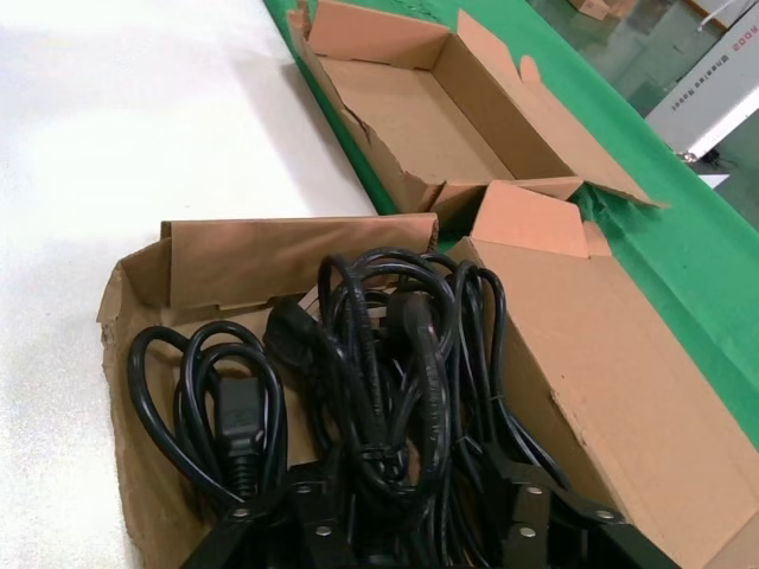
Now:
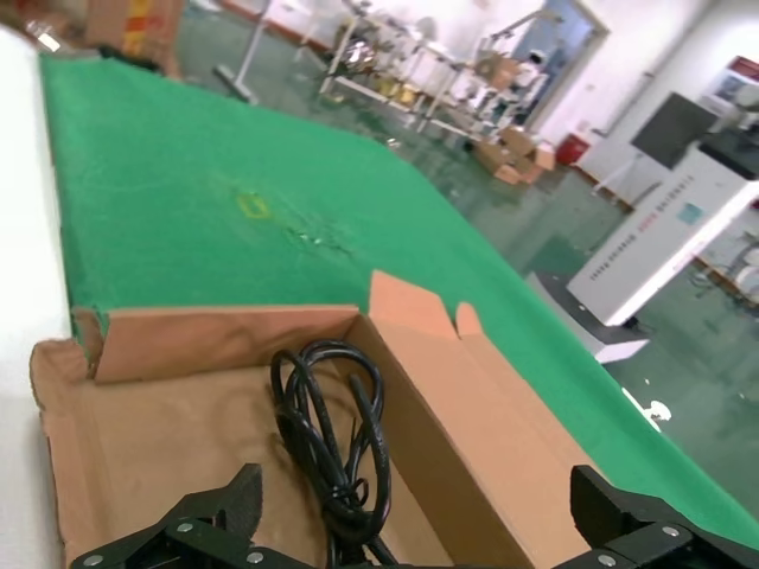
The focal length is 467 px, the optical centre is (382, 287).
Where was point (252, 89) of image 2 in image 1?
out of view
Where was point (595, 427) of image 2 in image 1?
[625, 149]
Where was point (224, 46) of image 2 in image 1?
out of view
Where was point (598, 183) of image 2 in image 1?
[707, 15]
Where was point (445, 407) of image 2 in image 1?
[507, 88]
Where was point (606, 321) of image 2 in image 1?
[685, 153]
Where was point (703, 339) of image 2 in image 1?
out of view
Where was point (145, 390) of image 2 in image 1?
[329, 62]
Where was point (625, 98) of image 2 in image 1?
out of view
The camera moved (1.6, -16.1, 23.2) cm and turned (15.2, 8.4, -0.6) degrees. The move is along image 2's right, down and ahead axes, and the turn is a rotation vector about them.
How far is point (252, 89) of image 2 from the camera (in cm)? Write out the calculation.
In image 1: out of view, so can't triangulate
Estimated depth ≈ 332.7 cm
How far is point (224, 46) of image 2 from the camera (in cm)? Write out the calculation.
In image 1: out of view, so can't triangulate
Estimated depth ≈ 372.6 cm
